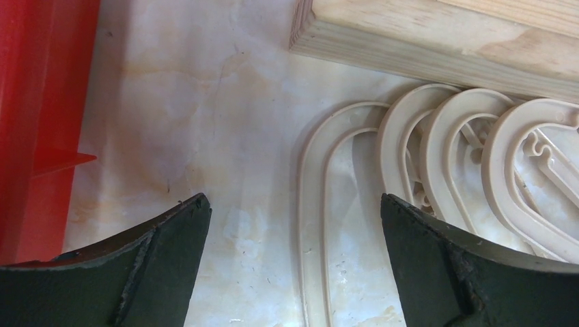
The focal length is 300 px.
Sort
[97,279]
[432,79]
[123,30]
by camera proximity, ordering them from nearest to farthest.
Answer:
[97,279], [123,30], [432,79]

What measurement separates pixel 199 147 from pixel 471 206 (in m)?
0.17

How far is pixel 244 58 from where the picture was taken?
14.7 cm

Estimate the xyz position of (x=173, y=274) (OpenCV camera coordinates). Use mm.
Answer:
(-44, 40, 106)

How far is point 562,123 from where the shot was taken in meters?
0.17

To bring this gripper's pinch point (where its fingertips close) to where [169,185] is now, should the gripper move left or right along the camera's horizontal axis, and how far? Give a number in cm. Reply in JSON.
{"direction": "left", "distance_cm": 6.3}

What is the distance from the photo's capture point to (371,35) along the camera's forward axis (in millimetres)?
109

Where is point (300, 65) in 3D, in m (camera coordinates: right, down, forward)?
(0.003, -0.051, 0.152)

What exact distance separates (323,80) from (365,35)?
47mm

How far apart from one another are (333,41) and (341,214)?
0.09 m

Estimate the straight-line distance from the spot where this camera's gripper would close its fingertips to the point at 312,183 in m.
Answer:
0.02

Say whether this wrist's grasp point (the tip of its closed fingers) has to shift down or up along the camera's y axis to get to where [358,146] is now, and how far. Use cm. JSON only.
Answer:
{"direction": "up", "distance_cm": 2.9}

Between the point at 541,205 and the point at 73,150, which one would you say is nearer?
the point at 73,150

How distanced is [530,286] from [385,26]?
0.294 feet

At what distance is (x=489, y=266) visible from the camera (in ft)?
0.21

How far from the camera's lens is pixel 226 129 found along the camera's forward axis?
0.15m

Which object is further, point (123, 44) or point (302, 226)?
point (302, 226)

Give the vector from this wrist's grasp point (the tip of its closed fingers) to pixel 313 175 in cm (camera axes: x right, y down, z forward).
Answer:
(1.0, -1.3, 1.2)

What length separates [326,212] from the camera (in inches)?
6.51

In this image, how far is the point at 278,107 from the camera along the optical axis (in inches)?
6.03

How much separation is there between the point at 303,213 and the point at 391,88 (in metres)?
0.09

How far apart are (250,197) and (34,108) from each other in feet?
0.32

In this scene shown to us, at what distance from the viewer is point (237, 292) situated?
0.16 m

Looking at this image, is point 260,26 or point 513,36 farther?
point 260,26

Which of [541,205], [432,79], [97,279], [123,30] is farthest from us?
[541,205]

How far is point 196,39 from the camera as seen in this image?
0.14m

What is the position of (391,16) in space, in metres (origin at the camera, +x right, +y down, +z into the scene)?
(0.035, -0.053, 0.105)
